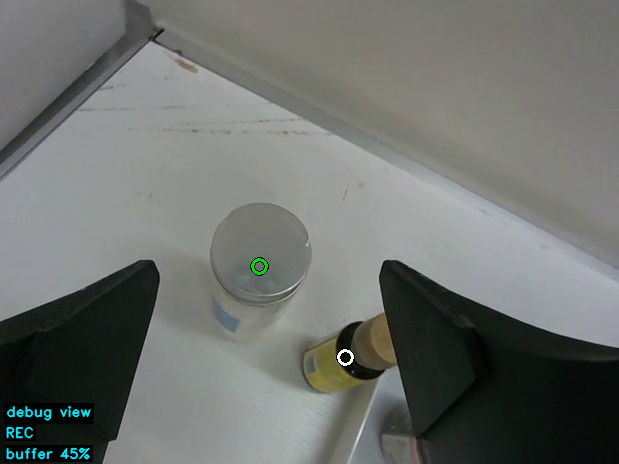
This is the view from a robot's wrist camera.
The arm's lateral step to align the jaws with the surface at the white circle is five centimetres to the right.
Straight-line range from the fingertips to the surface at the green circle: eight centimetres.
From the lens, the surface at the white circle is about twenty-five centimetres away.
